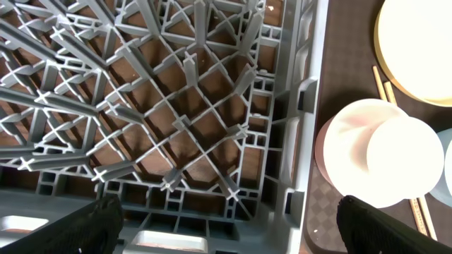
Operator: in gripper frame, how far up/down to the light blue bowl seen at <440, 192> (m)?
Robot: 0.120 meters down.
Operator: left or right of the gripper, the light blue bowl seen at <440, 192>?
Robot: Right!
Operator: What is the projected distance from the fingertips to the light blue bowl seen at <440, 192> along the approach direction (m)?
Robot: About 0.142 meters.
